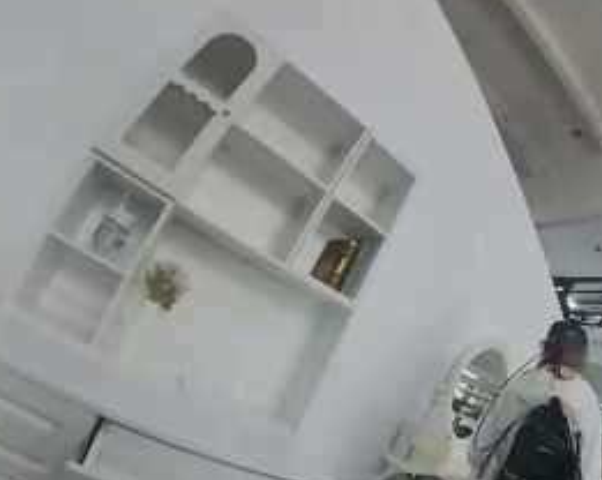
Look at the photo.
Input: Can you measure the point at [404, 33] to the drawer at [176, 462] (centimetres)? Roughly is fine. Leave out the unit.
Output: 213
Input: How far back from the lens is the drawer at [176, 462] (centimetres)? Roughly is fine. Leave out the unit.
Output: 74
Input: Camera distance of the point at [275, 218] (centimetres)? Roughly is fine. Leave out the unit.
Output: 145
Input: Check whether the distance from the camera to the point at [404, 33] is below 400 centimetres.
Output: Yes.
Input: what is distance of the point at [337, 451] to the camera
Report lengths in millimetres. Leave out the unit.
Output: 1370
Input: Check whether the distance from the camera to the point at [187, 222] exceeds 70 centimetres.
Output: Yes.
